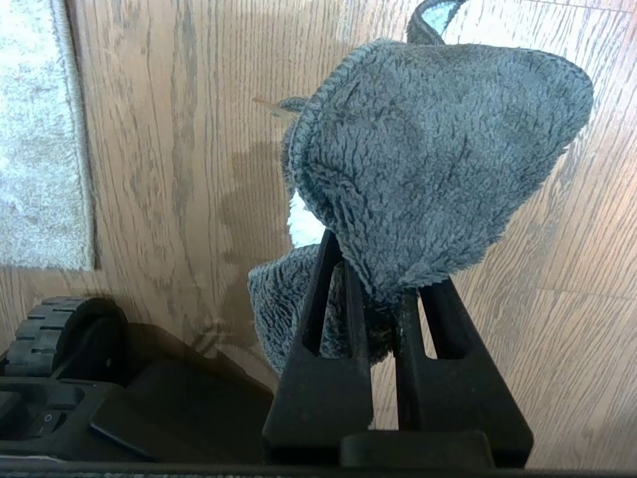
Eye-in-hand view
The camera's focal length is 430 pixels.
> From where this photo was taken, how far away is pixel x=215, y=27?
Close to 16.0 inches.
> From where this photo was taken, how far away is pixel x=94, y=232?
Close to 19.8 inches.
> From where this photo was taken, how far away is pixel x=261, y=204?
Close to 18.7 inches.
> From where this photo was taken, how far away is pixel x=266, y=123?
Close to 17.3 inches.
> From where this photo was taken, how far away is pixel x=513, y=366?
Close to 21.3 inches.
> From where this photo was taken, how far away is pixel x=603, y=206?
Close to 17.7 inches.
